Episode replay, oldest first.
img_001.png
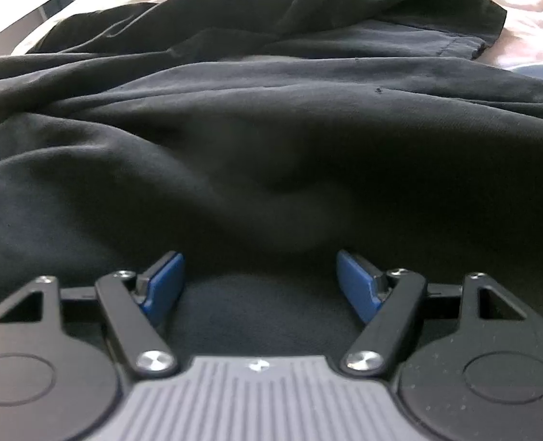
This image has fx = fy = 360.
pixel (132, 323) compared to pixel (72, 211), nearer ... pixel (132, 323)
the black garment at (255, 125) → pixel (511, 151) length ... 11 cm
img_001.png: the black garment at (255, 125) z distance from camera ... 15 cm
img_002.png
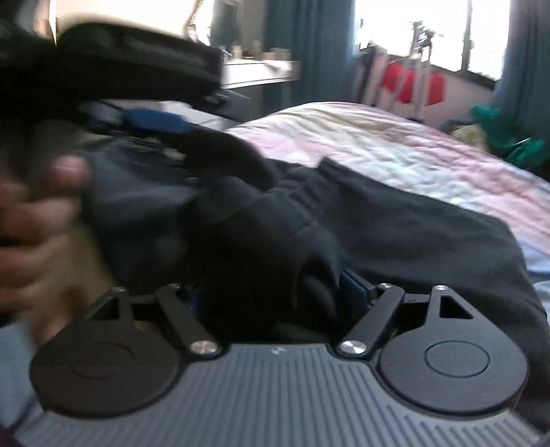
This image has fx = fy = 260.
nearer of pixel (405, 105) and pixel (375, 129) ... pixel (375, 129)
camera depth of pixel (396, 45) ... 154 cm
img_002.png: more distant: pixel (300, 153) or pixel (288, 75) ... pixel (288, 75)
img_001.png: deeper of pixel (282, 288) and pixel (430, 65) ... pixel (430, 65)
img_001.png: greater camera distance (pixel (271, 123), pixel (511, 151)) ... pixel (271, 123)
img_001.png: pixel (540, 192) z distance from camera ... 12 cm
